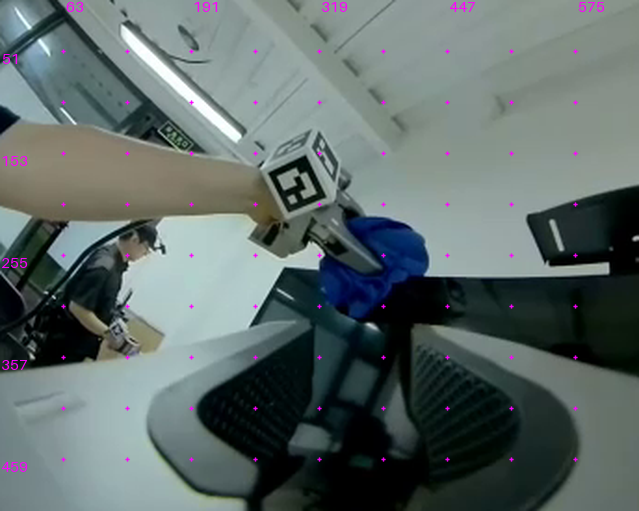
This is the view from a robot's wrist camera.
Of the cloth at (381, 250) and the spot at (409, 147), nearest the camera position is the cloth at (381, 250).
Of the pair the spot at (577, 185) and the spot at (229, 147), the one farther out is the spot at (229, 147).
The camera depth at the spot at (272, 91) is 1.89 m.
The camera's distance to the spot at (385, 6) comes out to 0.95 m.
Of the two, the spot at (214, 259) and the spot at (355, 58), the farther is the spot at (214, 259).
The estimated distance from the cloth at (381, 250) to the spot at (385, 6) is 1.29 m.
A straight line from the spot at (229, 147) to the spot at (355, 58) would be 1.73 m long.
